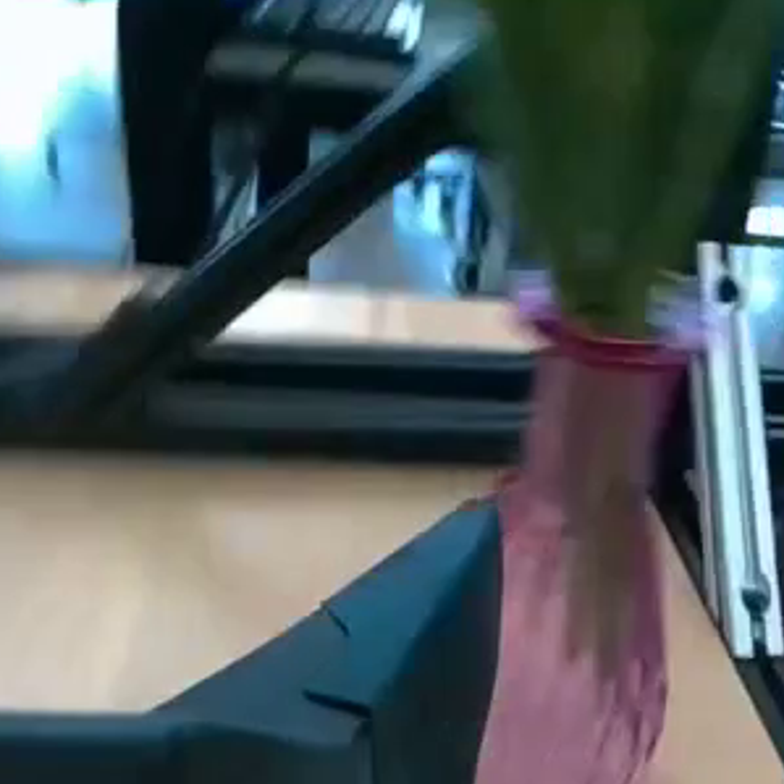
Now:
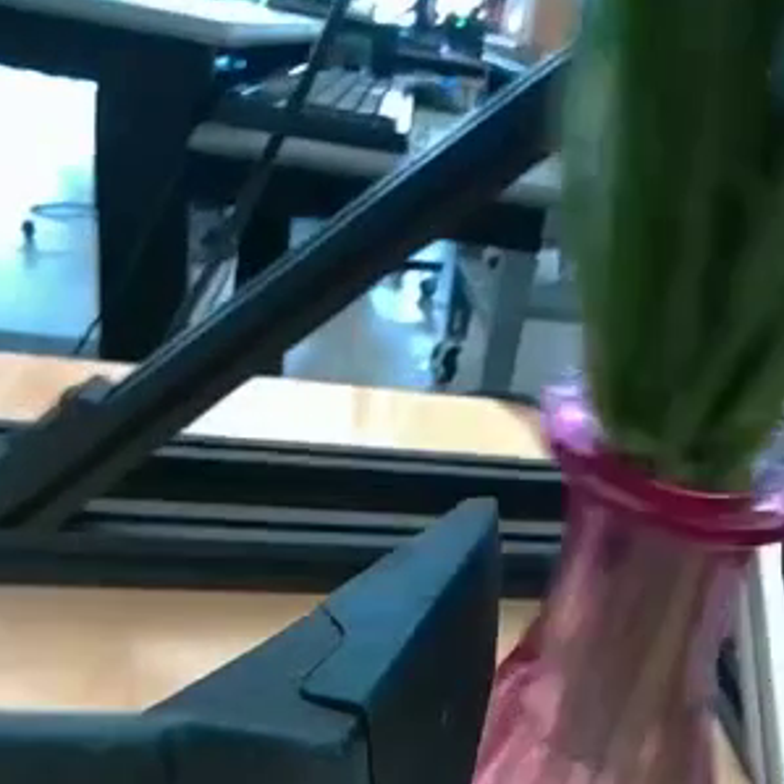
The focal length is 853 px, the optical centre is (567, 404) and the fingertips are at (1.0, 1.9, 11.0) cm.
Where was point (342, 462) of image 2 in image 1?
[364, 360]
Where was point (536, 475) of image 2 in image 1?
[529, 363]
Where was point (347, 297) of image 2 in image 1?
[361, 207]
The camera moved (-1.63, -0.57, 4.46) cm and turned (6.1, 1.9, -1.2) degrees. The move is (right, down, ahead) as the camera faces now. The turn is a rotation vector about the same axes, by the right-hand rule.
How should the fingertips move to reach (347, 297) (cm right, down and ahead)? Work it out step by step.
Same point in image 1: (361, 207)
Lens distortion: small
Without the rotation = (361, 207) rotated by (-6.1, -1.9, 1.2) degrees = (338, 295)
Shift in x = 338 − 347 = -9 px, too small to triangulate
Depth by eye ≈ 25.3 cm
Right of the camera = (x − centre x) × depth / focal length = (347 − 567) × 25.3 / 853 = -6.5 cm
Down from the camera = (y − centre y) × depth / focal length = (297 − 404) × 25.3 / 853 = -3.2 cm
From the fingertips = (right, down, depth) − fingertips = (-6.5, -3.2, 25.3) − (1.0, 1.9, 11.0) = (-7.5, -5.1, 14.3) cm
Between the fingers? no
